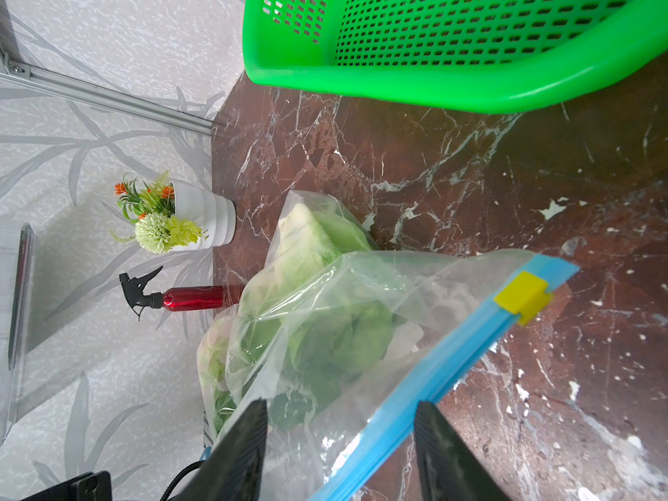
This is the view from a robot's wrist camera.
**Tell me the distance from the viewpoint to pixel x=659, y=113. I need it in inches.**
roughly 5.5in

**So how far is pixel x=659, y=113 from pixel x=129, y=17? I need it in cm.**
roughly 72.1cm

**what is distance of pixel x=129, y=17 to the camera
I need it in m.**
roughly 0.508m

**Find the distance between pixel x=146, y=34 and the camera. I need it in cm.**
roughly 54.0cm

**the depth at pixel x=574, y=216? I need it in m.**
roughly 0.163m

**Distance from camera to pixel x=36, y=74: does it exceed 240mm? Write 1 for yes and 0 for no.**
1

